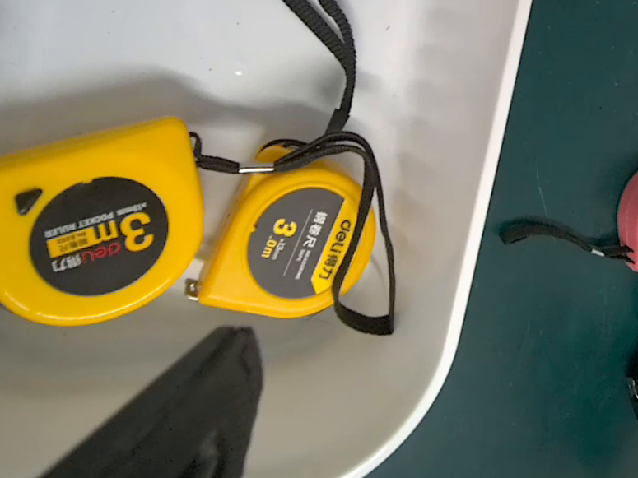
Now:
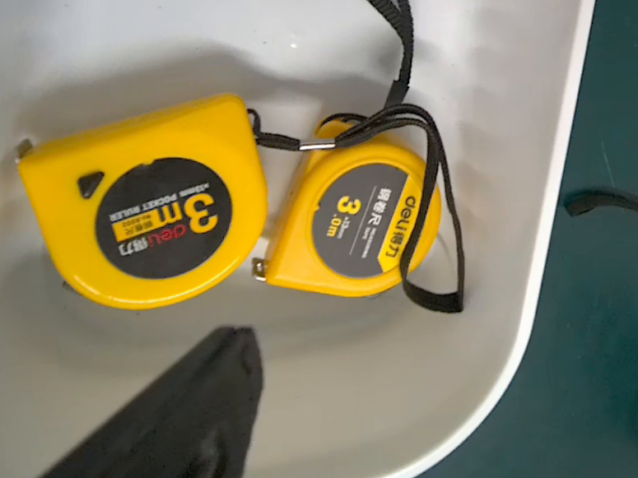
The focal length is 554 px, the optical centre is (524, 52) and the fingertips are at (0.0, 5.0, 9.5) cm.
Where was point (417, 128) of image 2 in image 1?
[355, 155]
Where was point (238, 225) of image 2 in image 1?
[173, 245]
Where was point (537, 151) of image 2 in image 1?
[468, 181]
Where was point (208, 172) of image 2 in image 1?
[146, 192]
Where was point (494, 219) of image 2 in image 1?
[426, 245]
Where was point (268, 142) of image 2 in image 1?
[208, 165]
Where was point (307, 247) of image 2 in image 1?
[241, 267]
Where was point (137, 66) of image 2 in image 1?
[82, 87]
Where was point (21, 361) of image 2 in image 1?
out of view
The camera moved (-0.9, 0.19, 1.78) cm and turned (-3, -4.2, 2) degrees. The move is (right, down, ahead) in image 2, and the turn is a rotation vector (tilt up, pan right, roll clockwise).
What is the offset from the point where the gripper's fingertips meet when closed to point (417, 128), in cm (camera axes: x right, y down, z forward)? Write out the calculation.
Same point in image 1: (355, 155)
Lens distortion: small
With the camera's turn undone = (355, 155) rotated by (3, 4.2, -2) degrees = (403, 129)
Parallax in x = 403 − 417 = -14 px
Pixels from centre = 403 − 524 = -121 px
Depth = (focal length × move right − pixels from centre × move ahead) ÷ parallax = (554 × (-0.9) − (-121) × 1.78) ÷ (-14) = (-498.6 − (-215.38)) ÷ (-14) = -283.22 ÷ (-14) = 20.2 cm
Right of the camera ≈ -3.9 cm
Down from the camera ≈ 2.6 cm
From the fingertips = (right, down, depth) − fingertips = (-3.9, 2.6, 20.2) − (0.0, 5.0, 9.5) = (-3.9, -2.4, 10.7) cm
If I closed now, would that point be between the fingertips? no
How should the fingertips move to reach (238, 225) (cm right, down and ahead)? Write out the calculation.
Same point in image 1: (173, 245)
Lens distortion: small
With the camera's turn undone = (173, 245) rotated by (3, 4.2, -2) degrees = (239, 217)
Parallax in y = 217 − 225 = -8 px, too small to triangulate
Depth ≈ 17.4 cm
Right of the camera ≈ -9.0 cm
Down from the camera ≈ 5.1 cm
From the fingertips = (right, down, depth) − fingertips = (-9.0, 5.1, 17.4) − (0.0, 5.0, 9.5) = (-9.0, 0.1, 7.9) cm
If I closed now, would that point be between the fingertips? no
